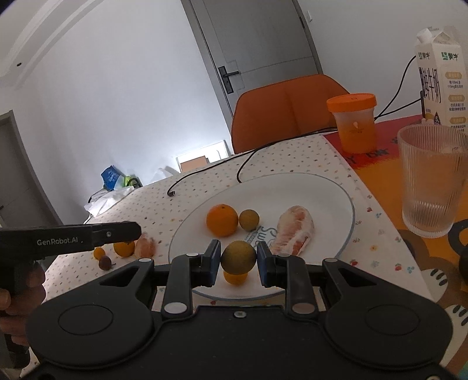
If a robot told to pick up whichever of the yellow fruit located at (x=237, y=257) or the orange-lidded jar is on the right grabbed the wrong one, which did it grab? the yellow fruit
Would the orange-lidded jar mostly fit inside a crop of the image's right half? yes
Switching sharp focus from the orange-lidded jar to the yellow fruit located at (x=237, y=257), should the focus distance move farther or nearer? nearer
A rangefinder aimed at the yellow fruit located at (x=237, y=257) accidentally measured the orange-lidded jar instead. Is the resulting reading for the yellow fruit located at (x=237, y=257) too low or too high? too high
